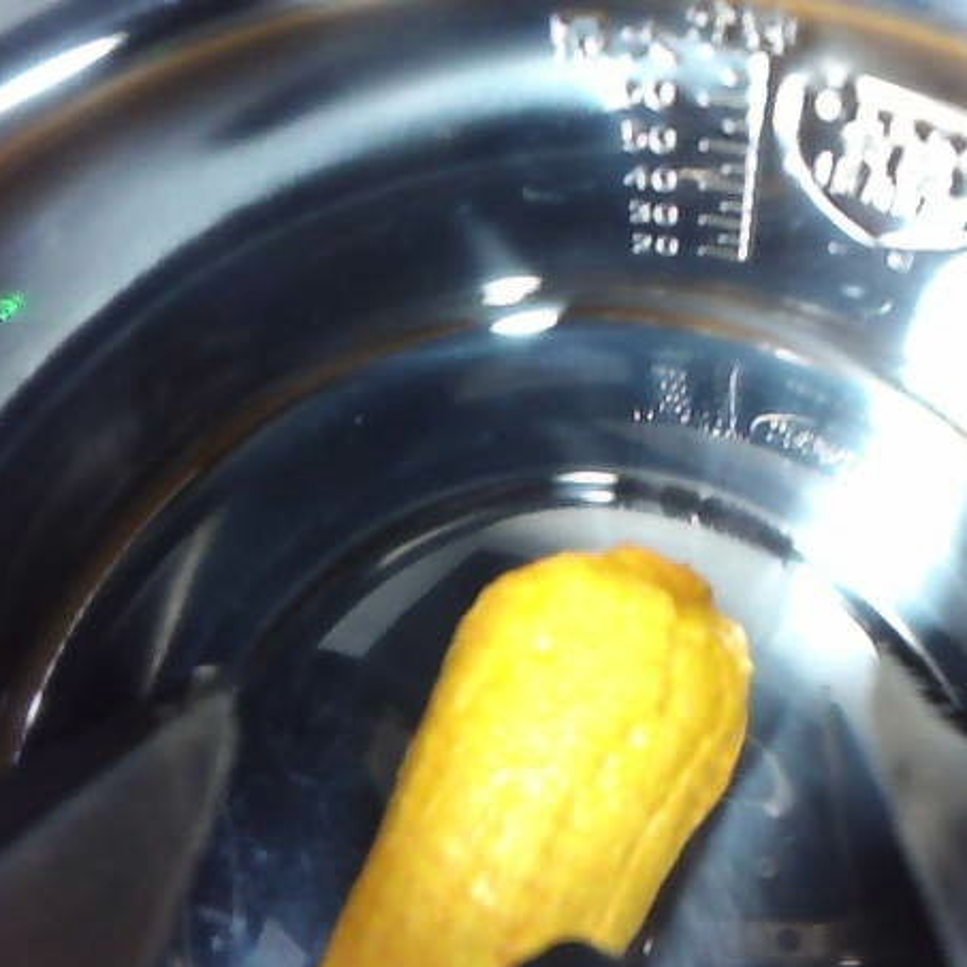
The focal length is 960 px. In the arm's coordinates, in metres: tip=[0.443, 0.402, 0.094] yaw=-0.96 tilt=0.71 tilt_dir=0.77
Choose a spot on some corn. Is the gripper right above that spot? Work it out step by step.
Corn: pixel (553, 803)
Spot straight below the gripper: (556, 695)
Offset right in the image ~ 0.003 m
Offset up in the image ~ -0.015 m
Image right, in the arm's axes = (cos(yaw), sin(yaw)) = (cos(-0.96), sin(-0.96)) = (0.574, -0.819)
Image up, in the arm's axes = (-sin(yaw), cos(yaw)) = (0.819, 0.574)
Move = offset right * image right + offset up * image up = 0.003 * (0.574, -0.819) + (-0.015) * (0.819, 0.574) = (-0.011, -0.011) m
Target = tip + move = (0.443, 0.402) + (-0.011, -0.011) = (0.432, 0.391) m
Distance to move = sqrt((-0.011)**2 + (-0.011)**2) = 0.016 m
Lined up (within 0.02 m)? 0.016 < 0.02, so yes
